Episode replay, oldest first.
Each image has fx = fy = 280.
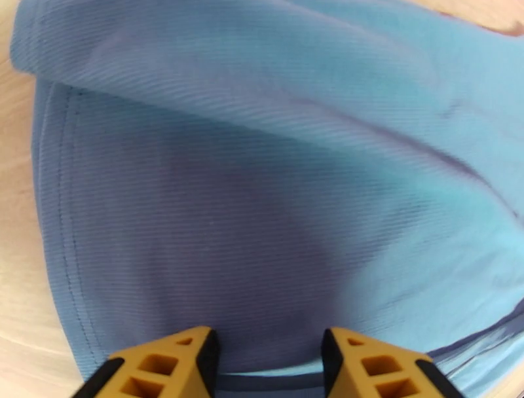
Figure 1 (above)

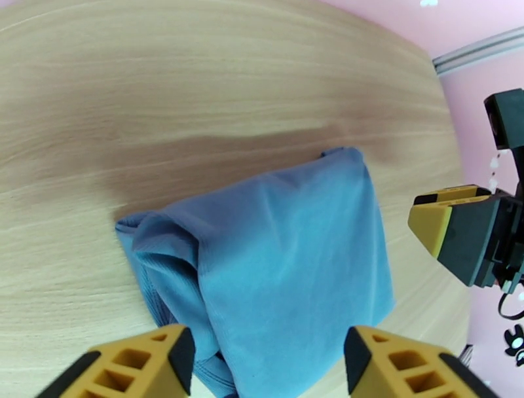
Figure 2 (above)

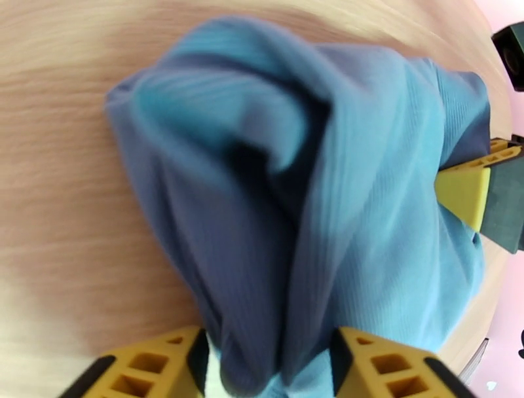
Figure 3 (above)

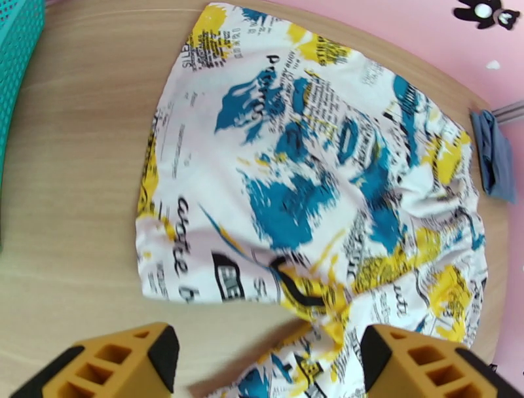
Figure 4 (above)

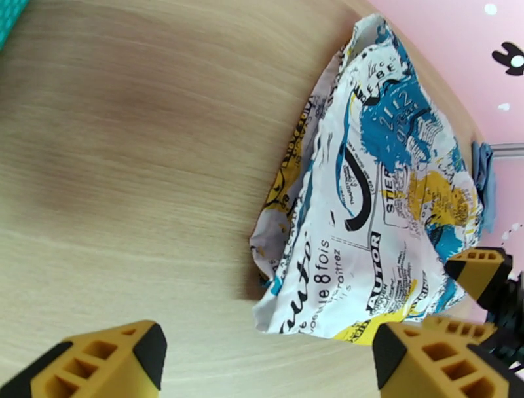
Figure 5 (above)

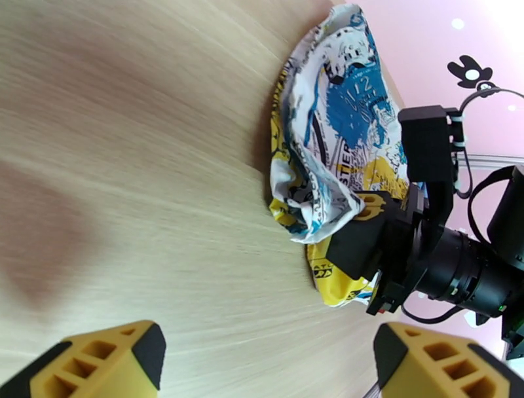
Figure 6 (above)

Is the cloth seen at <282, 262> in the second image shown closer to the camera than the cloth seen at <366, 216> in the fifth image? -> Yes
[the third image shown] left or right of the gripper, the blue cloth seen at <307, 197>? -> Right
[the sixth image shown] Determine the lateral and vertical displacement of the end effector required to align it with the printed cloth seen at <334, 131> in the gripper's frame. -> Right 6.4 centimeters; up 3.1 centimeters
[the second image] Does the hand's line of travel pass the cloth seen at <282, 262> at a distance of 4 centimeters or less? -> Yes
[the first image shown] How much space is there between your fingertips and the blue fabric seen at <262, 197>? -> ~5.1 centimeters
